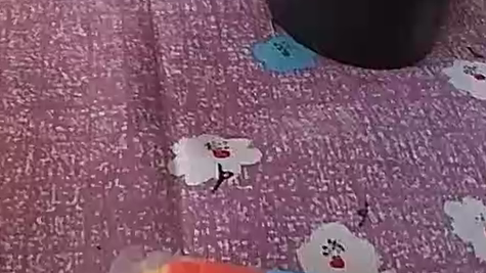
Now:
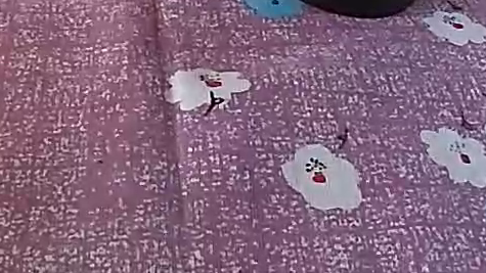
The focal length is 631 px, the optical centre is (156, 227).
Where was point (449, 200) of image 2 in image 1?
out of view
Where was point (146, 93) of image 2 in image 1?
[148, 166]
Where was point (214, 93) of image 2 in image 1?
[222, 165]
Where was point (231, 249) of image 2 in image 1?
out of view
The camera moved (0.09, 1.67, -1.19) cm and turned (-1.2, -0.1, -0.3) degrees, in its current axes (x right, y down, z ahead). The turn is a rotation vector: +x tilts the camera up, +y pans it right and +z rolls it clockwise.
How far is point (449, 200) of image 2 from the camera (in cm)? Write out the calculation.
Match in image 1: out of view, so can't triangulate
Depth ≈ 14.2 cm
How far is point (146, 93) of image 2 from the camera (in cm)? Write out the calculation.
Match in image 1: (148, 166)
Lens distortion: small
Without the rotation = (148, 166) rotated by (1.2, 0.1, 0.3) degrees = (149, 153)
Disparity in y = 153 − 93 = 60 px
Pixels from centre = 153 − 227 = -74 px
Depth = (focal length × move down − pixels from centre × move ahead) / disparity = (631 × 1.67 − (-74) × (-1.19)) / 60 = (1053.77 − 88.06) / 60 = 965.71 / 60 = 16.1 cm
